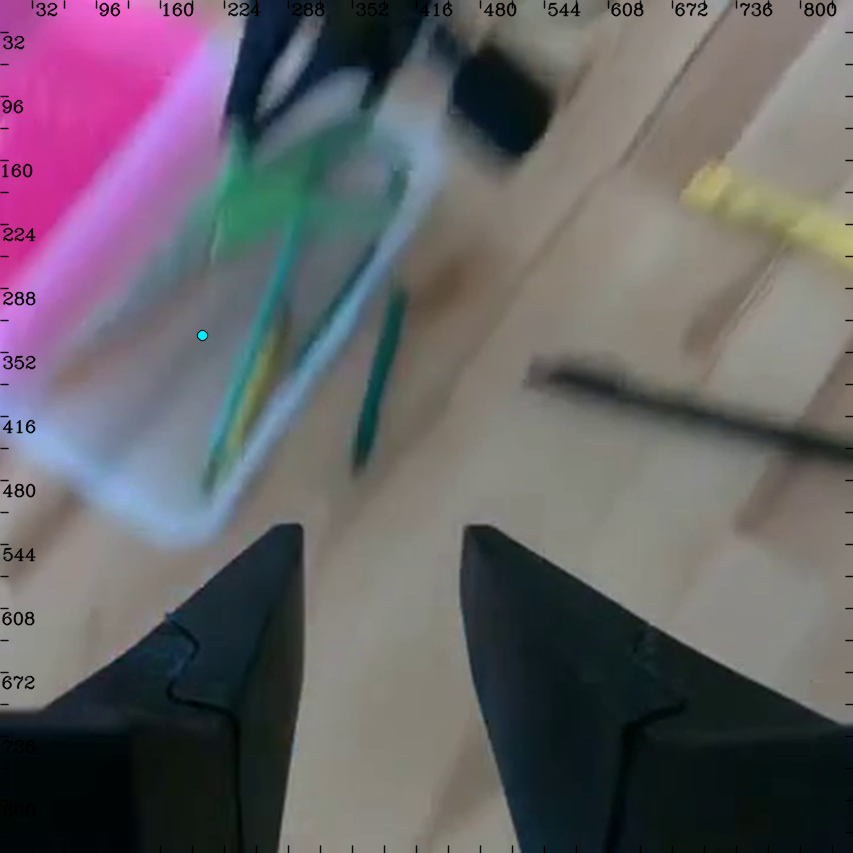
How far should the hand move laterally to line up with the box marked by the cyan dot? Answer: Left by 0.067 m.
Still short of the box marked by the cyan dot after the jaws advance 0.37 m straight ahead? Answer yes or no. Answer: No.
